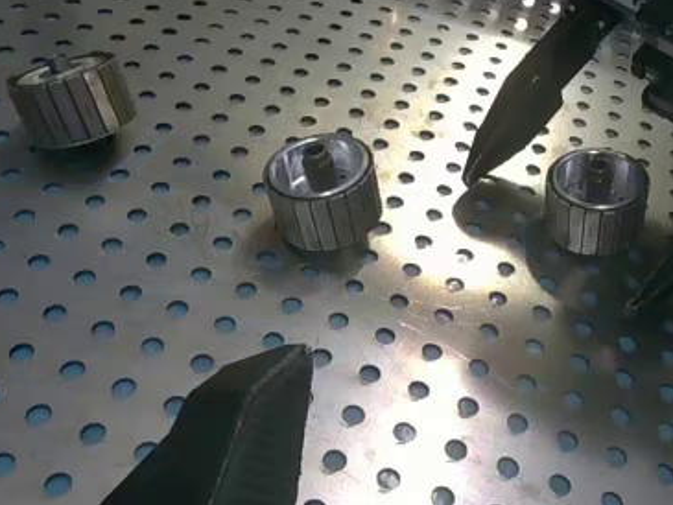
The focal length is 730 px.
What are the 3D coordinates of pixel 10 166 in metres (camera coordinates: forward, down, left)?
(0.260, -0.029, 0.110)

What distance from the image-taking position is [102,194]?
255 millimetres

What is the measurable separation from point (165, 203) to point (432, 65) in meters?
0.146

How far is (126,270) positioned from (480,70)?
18.9 centimetres

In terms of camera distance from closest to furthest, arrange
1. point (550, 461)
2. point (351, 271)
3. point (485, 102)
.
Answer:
point (550, 461) < point (351, 271) < point (485, 102)

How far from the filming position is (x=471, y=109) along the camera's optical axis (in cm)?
31.8

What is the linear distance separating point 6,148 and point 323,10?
6.33 inches

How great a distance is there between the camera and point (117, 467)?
18.4 centimetres

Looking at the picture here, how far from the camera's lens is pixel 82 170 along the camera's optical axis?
26.2 cm

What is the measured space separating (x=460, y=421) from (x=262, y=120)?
0.149m

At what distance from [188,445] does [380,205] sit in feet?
0.606

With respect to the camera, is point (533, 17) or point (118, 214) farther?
point (533, 17)

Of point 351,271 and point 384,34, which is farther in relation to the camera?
point 384,34

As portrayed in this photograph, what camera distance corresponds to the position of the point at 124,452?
187 mm

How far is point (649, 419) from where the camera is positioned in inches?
8.12

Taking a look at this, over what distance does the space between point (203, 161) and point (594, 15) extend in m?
0.151

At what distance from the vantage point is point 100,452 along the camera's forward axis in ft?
0.613

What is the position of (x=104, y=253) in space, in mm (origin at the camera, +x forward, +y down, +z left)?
(236, 1, 72)

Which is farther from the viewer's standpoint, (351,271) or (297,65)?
(297,65)

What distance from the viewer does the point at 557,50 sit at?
264 mm

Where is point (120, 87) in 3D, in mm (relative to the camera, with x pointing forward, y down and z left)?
(260, -56, 72)

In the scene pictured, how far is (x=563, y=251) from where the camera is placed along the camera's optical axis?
0.841 feet

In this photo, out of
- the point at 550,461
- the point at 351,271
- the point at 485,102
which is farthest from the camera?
the point at 485,102
